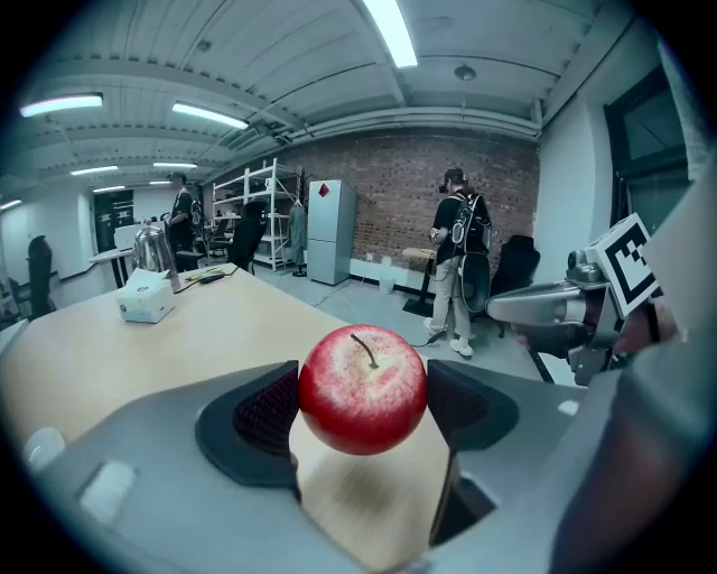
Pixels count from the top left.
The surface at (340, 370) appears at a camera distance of 6.5 centimeters.
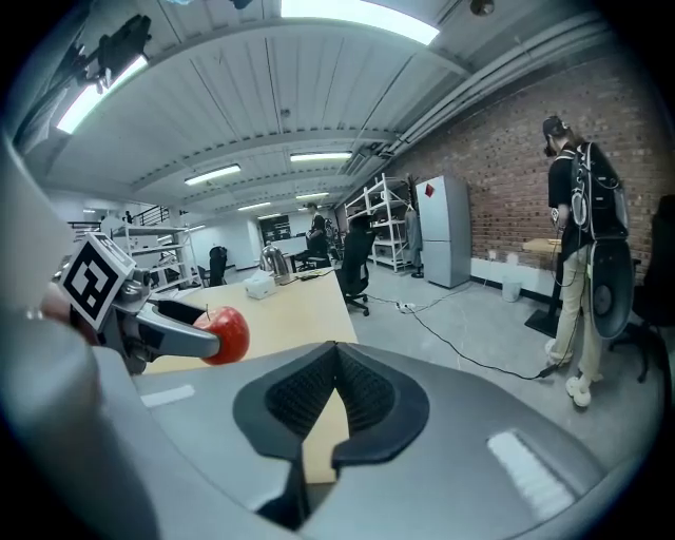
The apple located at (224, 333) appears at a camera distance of 15.1 centimeters.
